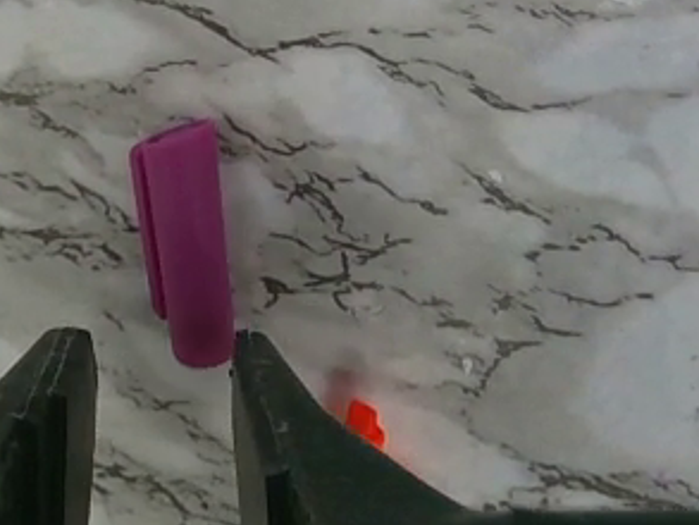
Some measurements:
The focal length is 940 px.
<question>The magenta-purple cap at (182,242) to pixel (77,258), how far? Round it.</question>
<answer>2 centimetres</answer>
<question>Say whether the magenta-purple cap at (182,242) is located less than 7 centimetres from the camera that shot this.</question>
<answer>no</answer>
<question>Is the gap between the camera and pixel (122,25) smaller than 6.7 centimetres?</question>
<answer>no</answer>
